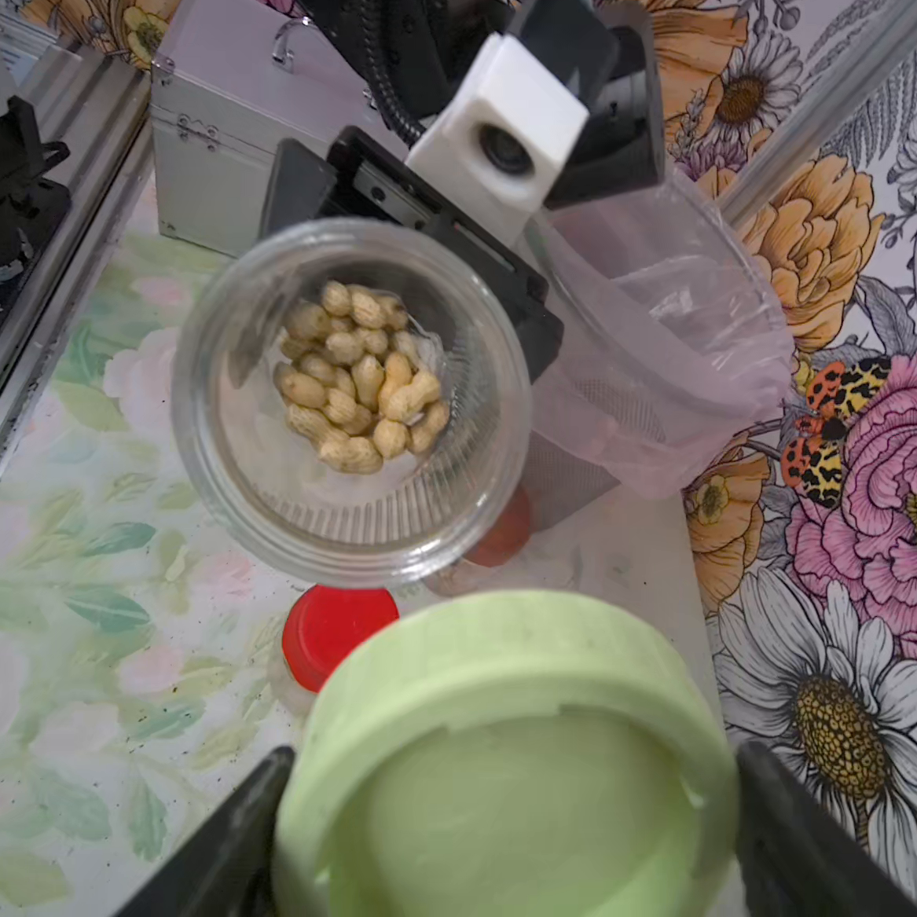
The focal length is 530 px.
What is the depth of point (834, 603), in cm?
53.8
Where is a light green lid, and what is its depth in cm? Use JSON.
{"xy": [509, 709], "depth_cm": 7.3}
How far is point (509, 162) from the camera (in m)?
0.163
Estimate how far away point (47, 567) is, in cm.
37.6
